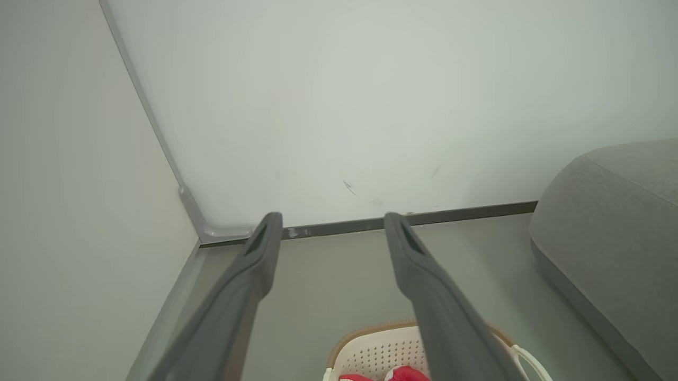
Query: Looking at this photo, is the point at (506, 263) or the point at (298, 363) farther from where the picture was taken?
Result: The point at (506, 263).
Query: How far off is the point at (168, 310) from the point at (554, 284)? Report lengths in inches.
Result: 37.3 inches.
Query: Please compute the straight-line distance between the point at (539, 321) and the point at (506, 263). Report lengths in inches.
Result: 6.8 inches.
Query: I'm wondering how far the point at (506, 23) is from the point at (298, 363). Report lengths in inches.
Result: 36.1 inches.
